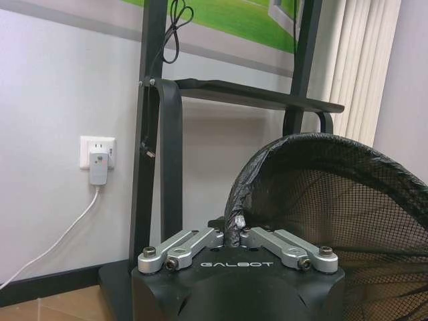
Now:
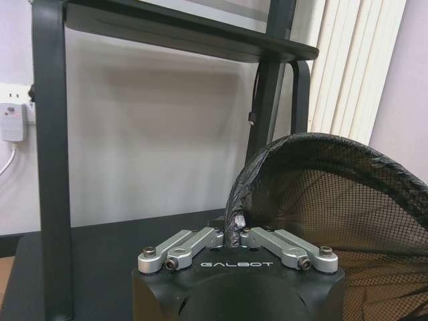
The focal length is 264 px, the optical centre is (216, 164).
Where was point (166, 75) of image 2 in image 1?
[213, 122]
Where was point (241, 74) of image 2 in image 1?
[267, 118]
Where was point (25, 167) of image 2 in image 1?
[100, 206]
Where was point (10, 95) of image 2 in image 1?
[95, 145]
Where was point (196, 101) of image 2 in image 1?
[234, 143]
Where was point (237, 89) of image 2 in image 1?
[264, 130]
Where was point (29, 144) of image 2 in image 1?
[105, 186]
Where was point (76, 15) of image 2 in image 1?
[183, 91]
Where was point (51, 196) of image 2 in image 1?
[171, 231]
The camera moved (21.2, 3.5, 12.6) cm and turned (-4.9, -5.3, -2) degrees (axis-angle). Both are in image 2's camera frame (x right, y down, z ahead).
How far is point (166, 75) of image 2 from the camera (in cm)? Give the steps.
In image 1: (213, 122)
Lens distortion: small
With the camera's turn undone = (213, 122) rotated by (4.9, 5.3, 2) degrees = (240, 99)
Disparity in x = 240 − 166 = 74 px
Pixels from centre = 240 − 216 = 24 px
Depth = (focal length × move right − pixels from centre × move ahead) / disparity = (264 × 21.2 − 24 × 12.6) / 74 = (5596.8 − 302.4) / 74 = 5294.4 / 74 = 71.5 cm
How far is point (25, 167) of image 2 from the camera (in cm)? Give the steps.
In image 1: (100, 206)
Lens distortion: small
With the camera's turn undone = (100, 206) rotated by (4.9, 5.3, 2) degrees = (128, 179)
Disparity in x = 128 − 25 = 103 px
Pixels from centre = 128 − 216 = -88 px
Depth = (focal length × move right − pixels from centre × move ahead) / disparity = (264 × 21.2 − (-88) × 12.6) / 103 = (5596.8 − (-1108.8)) / 103 = 6705.6 / 103 = 65.1 cm
